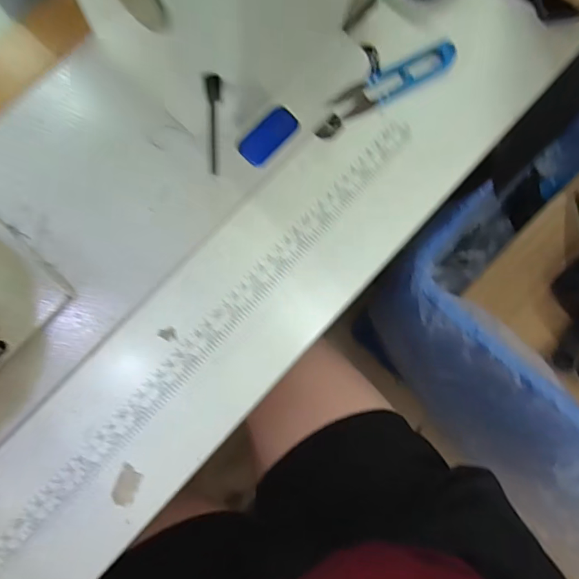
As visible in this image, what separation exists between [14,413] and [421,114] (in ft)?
1.283

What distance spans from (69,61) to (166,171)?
111 millimetres

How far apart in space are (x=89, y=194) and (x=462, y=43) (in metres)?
0.330

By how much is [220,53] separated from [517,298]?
58.6 centimetres

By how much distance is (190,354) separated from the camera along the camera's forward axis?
1.093 feet

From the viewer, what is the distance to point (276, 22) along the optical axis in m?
0.347

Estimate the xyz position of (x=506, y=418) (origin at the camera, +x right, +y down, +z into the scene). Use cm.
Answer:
(25.9, 15.4, 53.0)

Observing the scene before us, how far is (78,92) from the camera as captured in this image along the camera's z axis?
342 millimetres

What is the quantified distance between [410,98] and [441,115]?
29mm

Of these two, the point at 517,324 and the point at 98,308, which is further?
the point at 517,324

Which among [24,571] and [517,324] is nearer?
[24,571]

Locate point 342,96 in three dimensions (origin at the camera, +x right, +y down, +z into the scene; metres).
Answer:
(0.044, -0.159, 0.367)

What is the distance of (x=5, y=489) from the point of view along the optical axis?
31.7 cm

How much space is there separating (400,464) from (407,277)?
208 millimetres

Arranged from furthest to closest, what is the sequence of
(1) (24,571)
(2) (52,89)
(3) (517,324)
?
(3) (517,324)
(2) (52,89)
(1) (24,571)

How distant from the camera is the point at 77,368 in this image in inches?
13.08

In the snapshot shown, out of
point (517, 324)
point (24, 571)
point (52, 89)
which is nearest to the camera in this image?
point (24, 571)

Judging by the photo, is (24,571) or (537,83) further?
(537,83)

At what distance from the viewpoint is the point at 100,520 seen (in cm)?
31.2

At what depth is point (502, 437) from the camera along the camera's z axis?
1.803 feet

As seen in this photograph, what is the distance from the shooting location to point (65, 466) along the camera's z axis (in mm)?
319

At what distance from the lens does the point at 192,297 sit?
340 millimetres

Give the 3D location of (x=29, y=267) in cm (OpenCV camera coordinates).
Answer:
(-19.4, -1.7, 33.0)
